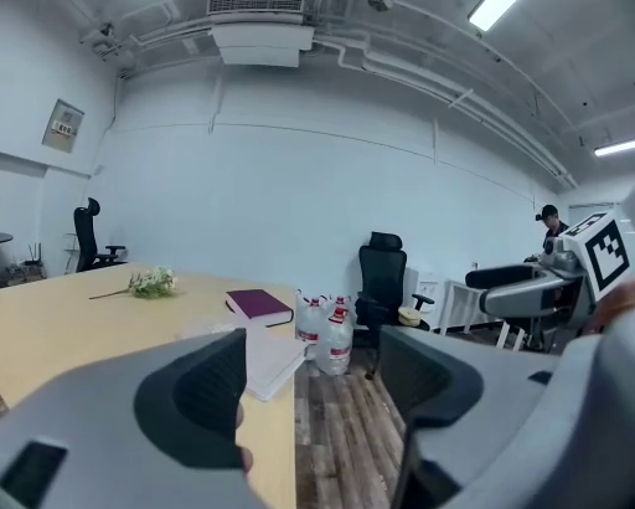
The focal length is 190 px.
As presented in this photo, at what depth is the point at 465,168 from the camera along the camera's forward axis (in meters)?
1.944

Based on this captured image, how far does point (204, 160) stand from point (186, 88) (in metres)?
1.102

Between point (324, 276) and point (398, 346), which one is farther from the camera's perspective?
point (324, 276)

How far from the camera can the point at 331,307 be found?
1.552 m

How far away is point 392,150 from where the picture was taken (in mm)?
1815

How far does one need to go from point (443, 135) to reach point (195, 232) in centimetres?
316.4

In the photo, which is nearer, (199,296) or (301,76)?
(199,296)

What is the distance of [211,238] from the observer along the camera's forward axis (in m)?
1.716

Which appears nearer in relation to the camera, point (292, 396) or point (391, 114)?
point (292, 396)

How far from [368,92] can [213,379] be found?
2.656 m

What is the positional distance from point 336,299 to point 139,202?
240.4cm

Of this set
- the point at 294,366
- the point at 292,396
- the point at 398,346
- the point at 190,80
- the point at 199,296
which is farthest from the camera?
the point at 190,80

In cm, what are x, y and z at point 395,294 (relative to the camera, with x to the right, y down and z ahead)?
(73.7, 39.1, 171.4)

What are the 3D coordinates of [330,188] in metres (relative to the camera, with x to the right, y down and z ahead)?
(0.132, -0.659, 1.782)

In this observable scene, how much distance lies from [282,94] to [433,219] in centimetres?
222.6

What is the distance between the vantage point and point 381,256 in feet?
5.726

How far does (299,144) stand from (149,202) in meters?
1.787

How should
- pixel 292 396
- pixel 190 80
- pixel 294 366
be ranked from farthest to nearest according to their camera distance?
pixel 190 80 → pixel 294 366 → pixel 292 396

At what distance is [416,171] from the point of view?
1868 millimetres

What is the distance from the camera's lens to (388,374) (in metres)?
0.079

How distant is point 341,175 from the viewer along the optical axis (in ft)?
5.845

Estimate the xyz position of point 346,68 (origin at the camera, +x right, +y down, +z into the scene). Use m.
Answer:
(0.382, -2.257, 1.655)

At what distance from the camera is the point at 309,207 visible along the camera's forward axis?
1781 mm
